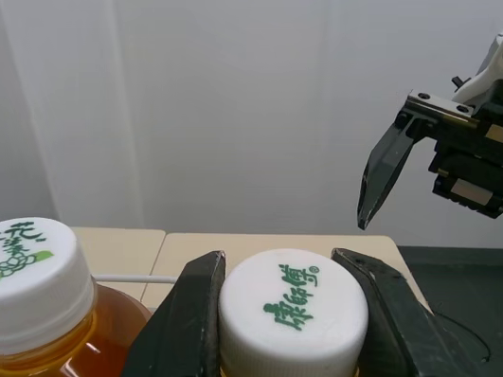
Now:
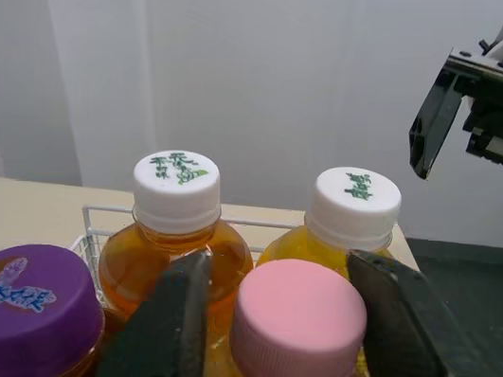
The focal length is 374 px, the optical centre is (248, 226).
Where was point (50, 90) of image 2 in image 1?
[17, 125]
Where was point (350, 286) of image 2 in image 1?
on the gripper
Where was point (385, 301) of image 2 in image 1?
on the gripper
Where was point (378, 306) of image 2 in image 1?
on the gripper
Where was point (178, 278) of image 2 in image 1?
on the gripper
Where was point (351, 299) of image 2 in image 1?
moved
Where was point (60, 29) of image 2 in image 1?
[22, 62]
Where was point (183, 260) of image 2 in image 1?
on the gripper
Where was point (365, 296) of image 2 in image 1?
on the gripper
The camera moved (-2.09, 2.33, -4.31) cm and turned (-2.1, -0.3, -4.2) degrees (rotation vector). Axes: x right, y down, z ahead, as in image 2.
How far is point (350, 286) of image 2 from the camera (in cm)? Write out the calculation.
Match in image 1: it moves with the camera, so can't triangulate
Estimated depth ≈ 8.7 cm
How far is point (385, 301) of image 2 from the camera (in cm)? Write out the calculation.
Match in image 1: it moves with the camera, so can't triangulate
Estimated depth ≈ 7.5 cm
